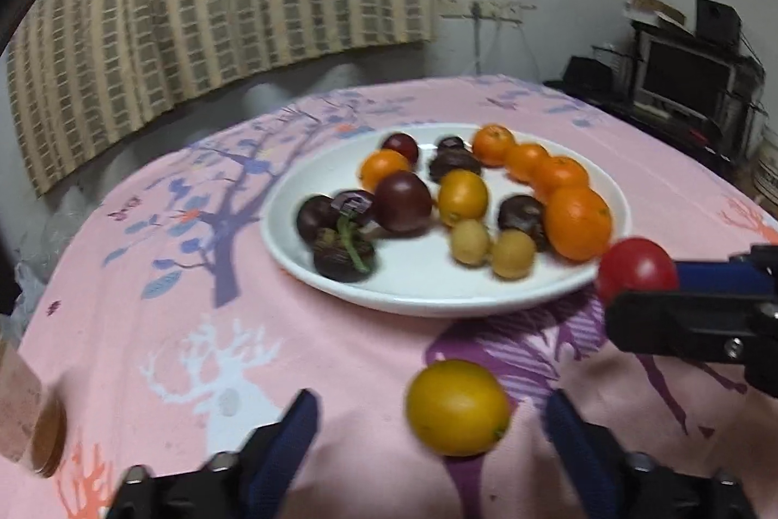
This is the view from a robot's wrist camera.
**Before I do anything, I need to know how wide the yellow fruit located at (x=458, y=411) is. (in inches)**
1.4 in

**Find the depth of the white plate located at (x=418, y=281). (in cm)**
18.8 cm

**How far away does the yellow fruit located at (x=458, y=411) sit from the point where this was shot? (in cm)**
11.0 cm

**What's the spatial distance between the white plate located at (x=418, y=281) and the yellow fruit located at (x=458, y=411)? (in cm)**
9.4 cm

